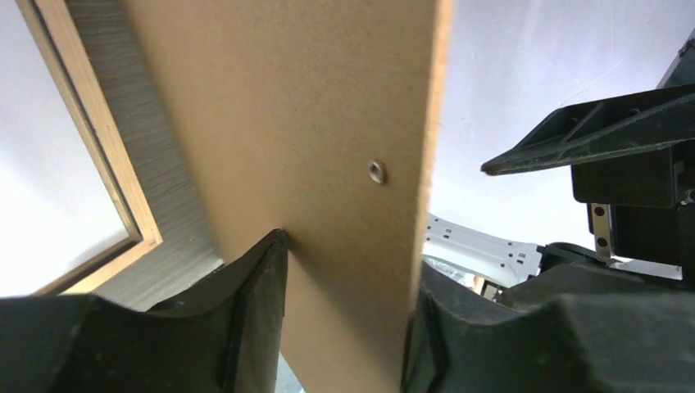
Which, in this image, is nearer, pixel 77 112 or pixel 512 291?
pixel 512 291

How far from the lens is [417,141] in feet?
0.21

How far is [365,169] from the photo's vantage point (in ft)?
0.26

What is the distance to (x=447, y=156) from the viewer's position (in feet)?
2.75

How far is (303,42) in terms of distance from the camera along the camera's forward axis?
0.08 m

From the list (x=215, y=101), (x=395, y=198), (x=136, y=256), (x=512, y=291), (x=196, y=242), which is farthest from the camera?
(x=196, y=242)

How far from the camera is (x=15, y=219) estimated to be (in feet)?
0.77

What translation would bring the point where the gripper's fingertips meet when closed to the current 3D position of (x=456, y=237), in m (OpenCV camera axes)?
(0.170, 0.044, 0.389)

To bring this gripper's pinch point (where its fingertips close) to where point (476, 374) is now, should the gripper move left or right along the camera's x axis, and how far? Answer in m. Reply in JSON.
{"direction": "right", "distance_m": 0.024}

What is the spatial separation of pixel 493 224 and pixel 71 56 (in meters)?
0.85

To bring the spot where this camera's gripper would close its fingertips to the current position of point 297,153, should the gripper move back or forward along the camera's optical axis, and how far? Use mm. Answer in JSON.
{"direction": "back", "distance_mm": 46}

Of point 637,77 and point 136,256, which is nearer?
point 136,256

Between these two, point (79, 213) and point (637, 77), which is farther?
point (637, 77)

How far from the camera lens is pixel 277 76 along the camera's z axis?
94 mm

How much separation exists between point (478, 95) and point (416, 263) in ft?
2.42

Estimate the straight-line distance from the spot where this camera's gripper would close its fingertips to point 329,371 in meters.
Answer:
0.07

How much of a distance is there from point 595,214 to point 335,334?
0.18 meters

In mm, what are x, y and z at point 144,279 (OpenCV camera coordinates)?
(-201, 82, 349)

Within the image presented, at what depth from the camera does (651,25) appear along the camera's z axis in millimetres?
555

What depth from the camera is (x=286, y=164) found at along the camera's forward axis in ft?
0.37

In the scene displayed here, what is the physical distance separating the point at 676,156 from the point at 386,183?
18.6 centimetres

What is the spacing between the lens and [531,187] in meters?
0.78

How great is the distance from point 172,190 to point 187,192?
0.059 ft

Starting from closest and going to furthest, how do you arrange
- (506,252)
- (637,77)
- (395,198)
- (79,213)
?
(395,198) → (79,213) → (506,252) → (637,77)

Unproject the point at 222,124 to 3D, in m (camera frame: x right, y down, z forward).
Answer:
(-0.055, -0.032, 0.155)

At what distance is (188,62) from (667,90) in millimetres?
226

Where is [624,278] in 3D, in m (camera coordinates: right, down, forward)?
(0.148, 0.044, 0.188)
